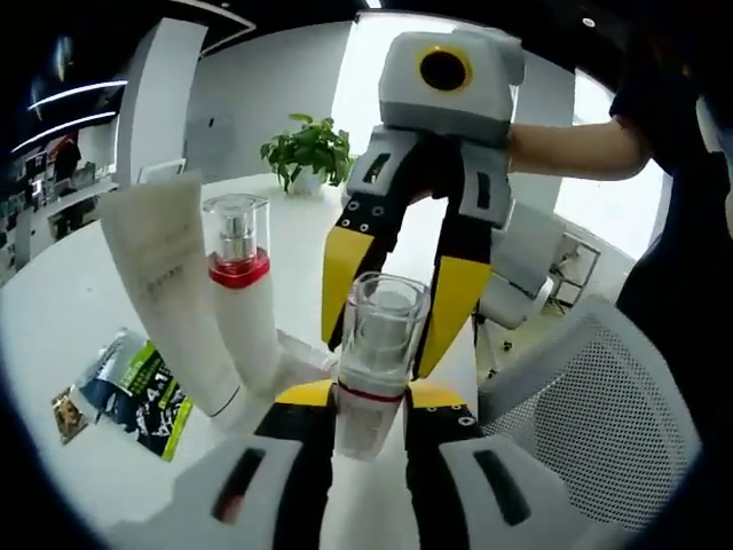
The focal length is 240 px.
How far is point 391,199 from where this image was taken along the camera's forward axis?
0.115 metres

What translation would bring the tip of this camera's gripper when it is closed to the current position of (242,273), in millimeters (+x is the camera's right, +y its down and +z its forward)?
(-74, -51, 6)

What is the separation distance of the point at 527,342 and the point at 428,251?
1.573m

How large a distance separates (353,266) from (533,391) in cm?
21.8

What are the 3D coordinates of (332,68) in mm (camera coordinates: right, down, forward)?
(-406, -2164, 1829)

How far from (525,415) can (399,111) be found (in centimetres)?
28.0

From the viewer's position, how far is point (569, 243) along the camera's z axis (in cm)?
173.3

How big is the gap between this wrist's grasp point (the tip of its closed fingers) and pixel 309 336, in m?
0.159

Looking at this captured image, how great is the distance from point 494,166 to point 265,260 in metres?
0.151

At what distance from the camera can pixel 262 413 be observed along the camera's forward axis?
16.9 centimetres

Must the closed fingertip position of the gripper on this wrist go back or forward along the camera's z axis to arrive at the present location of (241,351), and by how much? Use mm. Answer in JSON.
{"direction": "forward", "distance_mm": 26}

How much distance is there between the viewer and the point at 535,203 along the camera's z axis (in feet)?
6.468

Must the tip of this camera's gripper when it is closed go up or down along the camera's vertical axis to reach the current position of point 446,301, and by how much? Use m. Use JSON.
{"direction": "up", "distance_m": 0.040}

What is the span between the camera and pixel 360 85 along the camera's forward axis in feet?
6.264

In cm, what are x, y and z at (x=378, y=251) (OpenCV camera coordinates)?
(0.3, -1.1, 11.3)

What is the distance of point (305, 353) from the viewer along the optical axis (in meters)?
0.206

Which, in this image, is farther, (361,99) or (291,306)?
(361,99)

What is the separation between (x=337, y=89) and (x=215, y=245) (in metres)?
2.659

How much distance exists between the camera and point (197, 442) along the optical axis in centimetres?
12.0

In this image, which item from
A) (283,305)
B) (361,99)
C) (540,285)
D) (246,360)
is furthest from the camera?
(361,99)

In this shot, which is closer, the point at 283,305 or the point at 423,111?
the point at 423,111

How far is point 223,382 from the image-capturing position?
0.430ft

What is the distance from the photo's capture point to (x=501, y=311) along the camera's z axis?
3.556 feet

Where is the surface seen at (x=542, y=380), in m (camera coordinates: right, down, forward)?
(0.165, 0.103, 0.173)

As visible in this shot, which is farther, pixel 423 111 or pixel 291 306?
pixel 291 306

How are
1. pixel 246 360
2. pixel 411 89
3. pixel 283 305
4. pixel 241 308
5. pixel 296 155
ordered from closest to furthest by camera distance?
pixel 411 89, pixel 241 308, pixel 246 360, pixel 283 305, pixel 296 155

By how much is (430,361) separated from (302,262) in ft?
1.183
